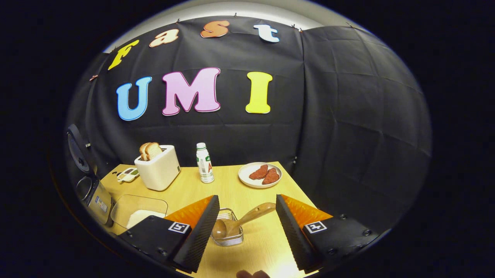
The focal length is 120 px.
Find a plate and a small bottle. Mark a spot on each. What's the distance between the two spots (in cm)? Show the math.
Plate: at (246, 170), depth ≈ 64.2 cm
Small bottle: at (203, 160), depth ≈ 50.6 cm
Gap in the image plane ≈ 19.9 cm
Depth gap = 64.2 − 50.6 = 13.6 cm
Straight-line distance = √(gap in the image plane² + depth gap²) = √(19.9² + 13.6²) = 24.1 cm
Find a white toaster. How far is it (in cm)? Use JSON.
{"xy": [159, 171], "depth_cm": 41.7}
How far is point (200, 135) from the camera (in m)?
0.761
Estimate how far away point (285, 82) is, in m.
0.792
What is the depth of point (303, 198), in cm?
40.7
